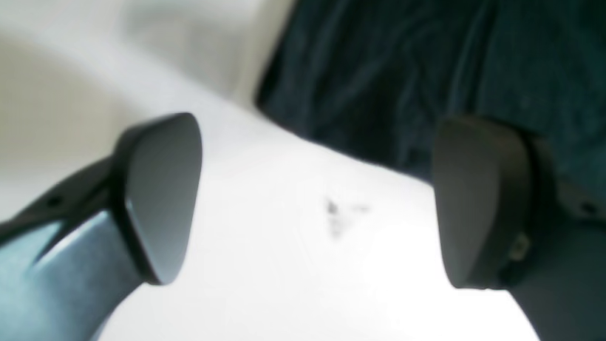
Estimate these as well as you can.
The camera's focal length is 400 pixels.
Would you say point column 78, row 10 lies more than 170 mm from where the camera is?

no

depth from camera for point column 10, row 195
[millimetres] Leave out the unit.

113

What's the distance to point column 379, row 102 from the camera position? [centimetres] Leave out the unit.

14.4

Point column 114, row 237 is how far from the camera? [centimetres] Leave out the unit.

7.6

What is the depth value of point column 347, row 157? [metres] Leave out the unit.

0.141

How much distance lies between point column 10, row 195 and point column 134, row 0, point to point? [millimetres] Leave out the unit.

65

